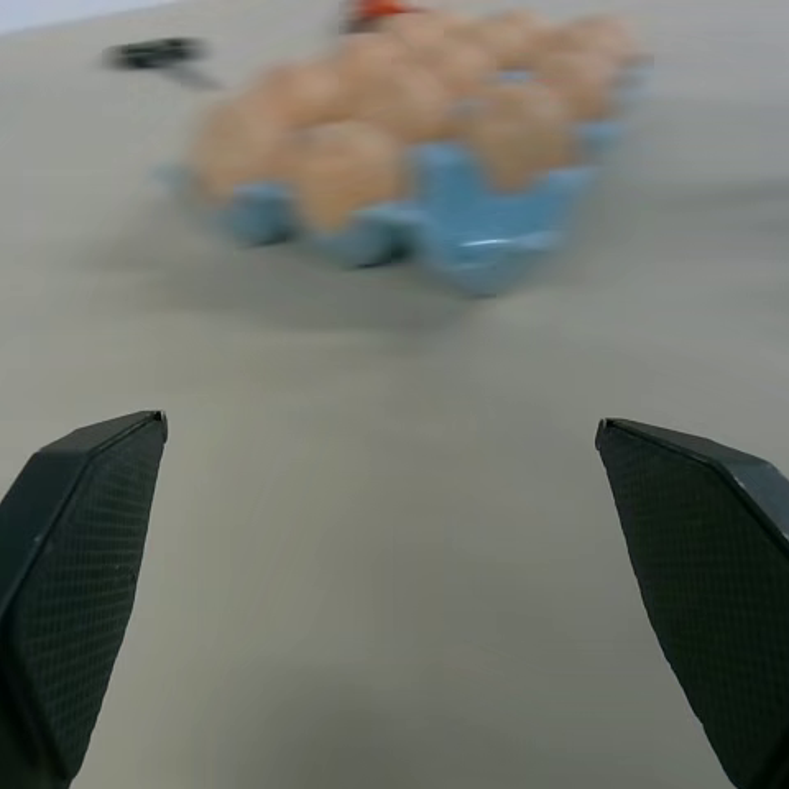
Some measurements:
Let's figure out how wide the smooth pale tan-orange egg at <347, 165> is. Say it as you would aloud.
four centimetres
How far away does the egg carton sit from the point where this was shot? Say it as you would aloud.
twenty-two centimetres
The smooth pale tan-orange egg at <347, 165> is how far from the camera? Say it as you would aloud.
twenty-three centimetres
